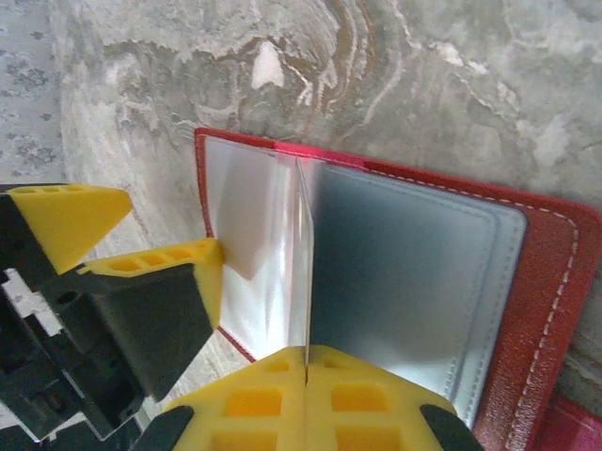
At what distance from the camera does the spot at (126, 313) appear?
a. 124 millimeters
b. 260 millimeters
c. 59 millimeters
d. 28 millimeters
a. 124 millimeters
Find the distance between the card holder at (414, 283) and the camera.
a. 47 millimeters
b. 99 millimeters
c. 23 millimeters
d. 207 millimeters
b. 99 millimeters
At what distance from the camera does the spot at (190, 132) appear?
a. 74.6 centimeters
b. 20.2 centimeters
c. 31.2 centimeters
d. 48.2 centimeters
b. 20.2 centimeters
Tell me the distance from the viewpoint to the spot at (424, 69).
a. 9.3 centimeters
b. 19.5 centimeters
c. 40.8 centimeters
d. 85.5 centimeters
a. 9.3 centimeters
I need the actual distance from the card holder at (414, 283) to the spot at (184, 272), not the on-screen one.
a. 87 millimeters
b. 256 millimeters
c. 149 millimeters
a. 87 millimeters
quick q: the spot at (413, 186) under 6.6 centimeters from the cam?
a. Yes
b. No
b. No
